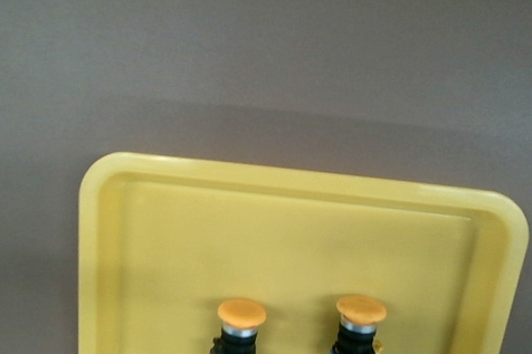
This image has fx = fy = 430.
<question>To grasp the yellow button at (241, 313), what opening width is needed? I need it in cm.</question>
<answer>Roughly 3.7 centimeters.</answer>
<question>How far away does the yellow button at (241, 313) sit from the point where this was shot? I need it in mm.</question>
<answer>It's 342 millimeters away.</answer>
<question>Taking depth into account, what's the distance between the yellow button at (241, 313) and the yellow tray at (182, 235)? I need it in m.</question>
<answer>The distance is about 0.079 meters.</answer>
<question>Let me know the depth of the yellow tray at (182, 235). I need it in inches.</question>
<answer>Roughly 13.9 inches from the viewpoint.</answer>
